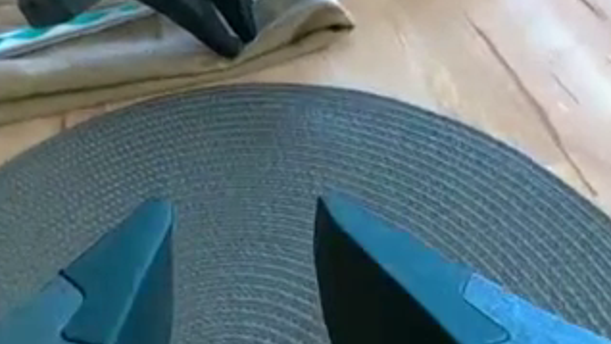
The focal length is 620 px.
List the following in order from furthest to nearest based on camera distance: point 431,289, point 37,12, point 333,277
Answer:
point 37,12
point 333,277
point 431,289

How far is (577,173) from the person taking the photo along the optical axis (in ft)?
1.019

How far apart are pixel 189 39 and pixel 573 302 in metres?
0.230

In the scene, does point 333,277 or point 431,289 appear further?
point 333,277

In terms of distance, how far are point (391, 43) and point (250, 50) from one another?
80mm

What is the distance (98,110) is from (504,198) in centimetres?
21.4

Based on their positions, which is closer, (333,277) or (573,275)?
(333,277)

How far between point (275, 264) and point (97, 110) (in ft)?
0.464

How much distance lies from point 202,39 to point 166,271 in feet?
0.915

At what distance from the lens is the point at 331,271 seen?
0.098 metres

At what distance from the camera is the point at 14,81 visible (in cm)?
33.2

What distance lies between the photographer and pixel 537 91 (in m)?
0.342

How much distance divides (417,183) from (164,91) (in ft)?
0.484

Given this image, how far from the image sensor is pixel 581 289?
10.87 inches

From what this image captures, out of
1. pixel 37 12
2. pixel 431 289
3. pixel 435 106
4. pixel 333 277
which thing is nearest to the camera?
pixel 431 289

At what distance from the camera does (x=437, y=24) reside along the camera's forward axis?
375 millimetres

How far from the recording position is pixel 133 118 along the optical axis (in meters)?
0.337

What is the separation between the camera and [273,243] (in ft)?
0.947

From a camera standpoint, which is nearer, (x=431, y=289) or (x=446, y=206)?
(x=431, y=289)

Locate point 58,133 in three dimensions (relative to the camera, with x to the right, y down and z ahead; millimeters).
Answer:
(-138, -21, 331)

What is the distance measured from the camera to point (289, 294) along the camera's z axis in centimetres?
27.4

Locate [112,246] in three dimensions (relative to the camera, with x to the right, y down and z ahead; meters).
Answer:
(-0.025, 0.010, 0.080)

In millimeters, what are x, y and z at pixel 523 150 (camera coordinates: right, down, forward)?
(101, -11, 319)
